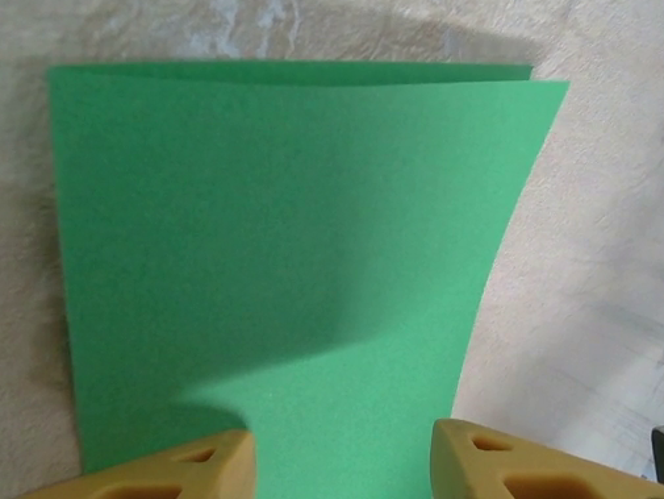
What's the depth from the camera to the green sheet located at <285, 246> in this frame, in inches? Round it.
3
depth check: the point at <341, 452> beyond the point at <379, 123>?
Yes
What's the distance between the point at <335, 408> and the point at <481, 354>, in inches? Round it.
2
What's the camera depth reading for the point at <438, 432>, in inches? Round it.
3
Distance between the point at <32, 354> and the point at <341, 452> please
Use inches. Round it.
3
